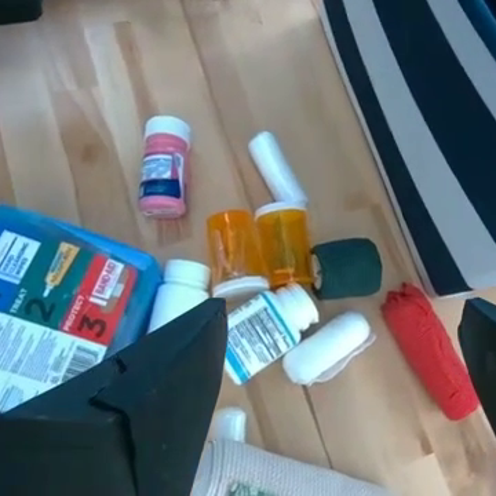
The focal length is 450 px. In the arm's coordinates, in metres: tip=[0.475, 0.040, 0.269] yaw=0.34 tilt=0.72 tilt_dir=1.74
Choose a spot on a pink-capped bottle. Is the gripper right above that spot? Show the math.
Pink-capped bottle: at (164, 171)
Spot straight below the gripper: (274, 384)
Offset right in the image: about -0.099 m
Offset up in the image: about 0.163 m
Image right, in the arm's axes = (cos(yaw), sin(yaw)) = (cos(0.34), sin(0.34)) = (0.943, 0.333)
Image up, in the arm's axes = (-sin(yaw), cos(yaw)) = (-0.333, 0.943)
Move = offset right * image right + offset up * image up = -0.099 * (0.943, 0.333) + 0.163 * (-0.333, 0.943) = (-0.148, 0.121) m
New position = tip + move = (0.475, 0.040) + (-0.148, 0.121) = (0.327, 0.161) m
Length of the move = sqrt((-0.148)^2 + 0.121^2) = 0.191 m
Lined up (within 0.02 m)? 0.191 >= 0.02, so no
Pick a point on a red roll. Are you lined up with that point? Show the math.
Red roll: at (431, 350)
Spot straight below the gripper: (274, 384)
Offset right in the image: about 0.129 m
Offset up in the image: about 0.029 m
Image right, in the arm's axes = (cos(yaw), sin(yaw)) = (cos(0.34), sin(0.34)) = (0.943, 0.333)
Image up, in the arm's axes = (-sin(yaw), cos(yaw)) = (-0.333, 0.943)
Move = offset right * image right + offset up * image up = 0.129 * (0.943, 0.333) + 0.029 * (-0.333, 0.943) = (0.112, 0.070) m
New position = tip + move = (0.475, 0.040) + (0.112, 0.070) = (0.587, 0.110) m
Length of the move = sqrt(0.112^2 + 0.070^2) = 0.132 m
Lined up (within 0.02 m)? 0.132 >= 0.02, so no
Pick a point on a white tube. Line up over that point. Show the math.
White tube: at (274, 166)
Spot straight below the gripper: (274, 384)
Offset right in the image: about -0.009 m
Offset up in the image: about 0.189 m
Image right, in the arm's axes = (cos(yaw), sin(yaw)) = (cos(0.34), sin(0.34)) = (0.943, 0.333)
Image up, in the arm's axes = (-sin(yaw), cos(yaw)) = (-0.333, 0.943)
Move = offset right * image right + offset up * image up = -0.009 * (0.943, 0.333) + 0.189 * (-0.333, 0.943) = (-0.071, 0.175) m
New position = tip + move = (0.475, 0.040) + (-0.071, 0.175) = (0.404, 0.215) m
Length of the move = sqrt((-0.071)^2 + 0.175^2) = 0.189 m
Lined up before the move (within 0.02 m)? 0.189 >= 0.02, so no
